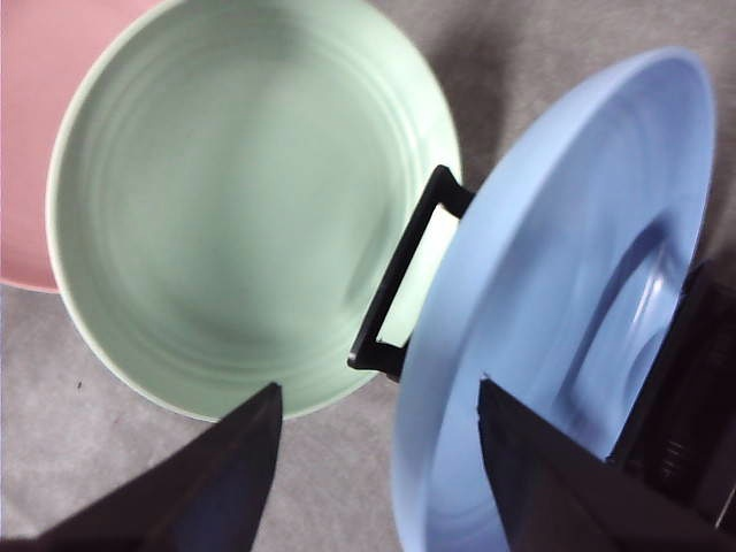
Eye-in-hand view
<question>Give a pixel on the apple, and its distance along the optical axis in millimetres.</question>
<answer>not in this picture</answer>
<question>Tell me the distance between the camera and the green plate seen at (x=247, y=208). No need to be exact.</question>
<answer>252 mm</answer>
